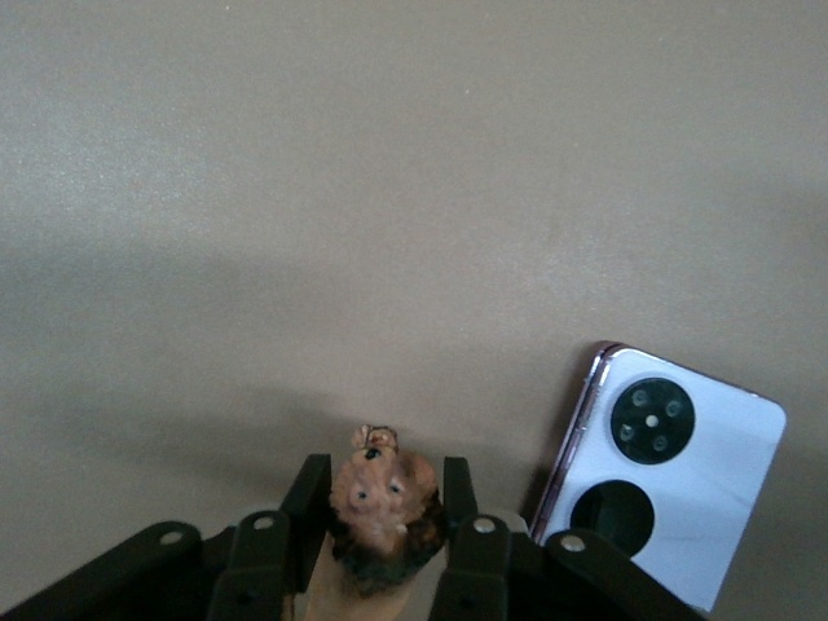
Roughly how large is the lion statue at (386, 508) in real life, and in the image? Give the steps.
True size ≈ 4.1 cm
Opposite edges: (380, 427), (393, 586)
Size in pixels = √((393 − 380)² + (586 − 427)²) = 160 px
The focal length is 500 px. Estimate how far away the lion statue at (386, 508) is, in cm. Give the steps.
Distance from the camera = focal length × true size / size in pixels = 500 × 4.1 / 160 = 12.8 cm
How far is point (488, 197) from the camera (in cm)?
18.5
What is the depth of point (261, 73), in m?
0.178
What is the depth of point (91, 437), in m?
0.182
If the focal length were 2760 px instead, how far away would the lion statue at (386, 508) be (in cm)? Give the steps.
Distance from the camera = focal length × true size / size in pixels = 2760 × 4.1 / 160 = 70.7 cm
